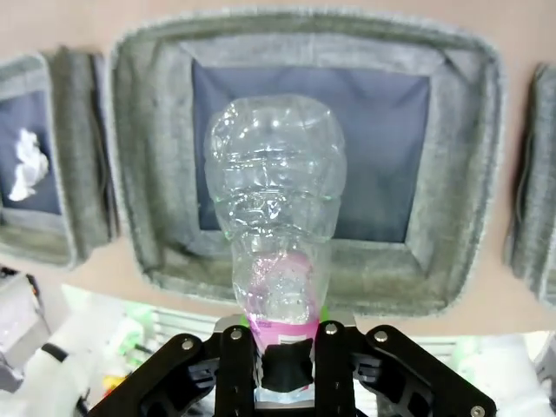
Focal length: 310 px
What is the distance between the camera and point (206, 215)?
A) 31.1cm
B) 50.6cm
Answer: A
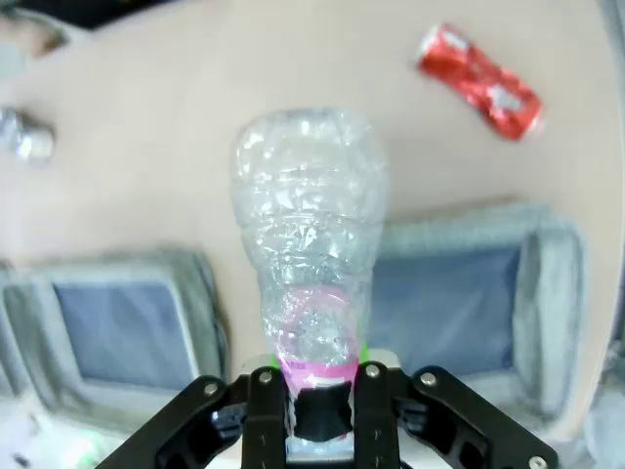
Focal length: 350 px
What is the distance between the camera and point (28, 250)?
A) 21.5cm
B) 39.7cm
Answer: B
